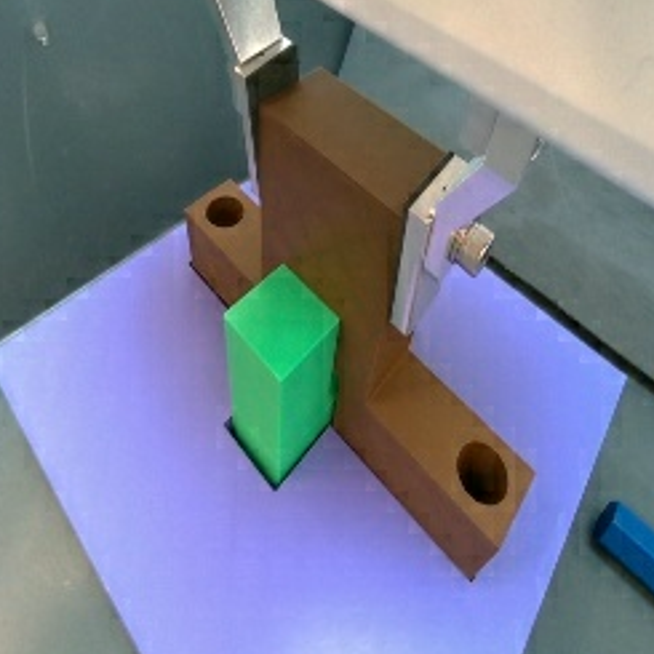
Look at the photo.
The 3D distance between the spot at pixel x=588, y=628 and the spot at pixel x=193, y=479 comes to 8.0 in.
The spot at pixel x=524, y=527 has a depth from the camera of 7.0 in.
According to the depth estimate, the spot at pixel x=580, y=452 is 7.8 in from the camera.
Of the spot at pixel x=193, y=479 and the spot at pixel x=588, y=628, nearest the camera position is the spot at pixel x=193, y=479.
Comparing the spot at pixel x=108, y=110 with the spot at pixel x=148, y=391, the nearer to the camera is the spot at pixel x=148, y=391.
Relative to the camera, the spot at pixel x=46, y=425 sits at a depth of 6.8 in.
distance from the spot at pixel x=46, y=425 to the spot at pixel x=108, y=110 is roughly 6.7 in
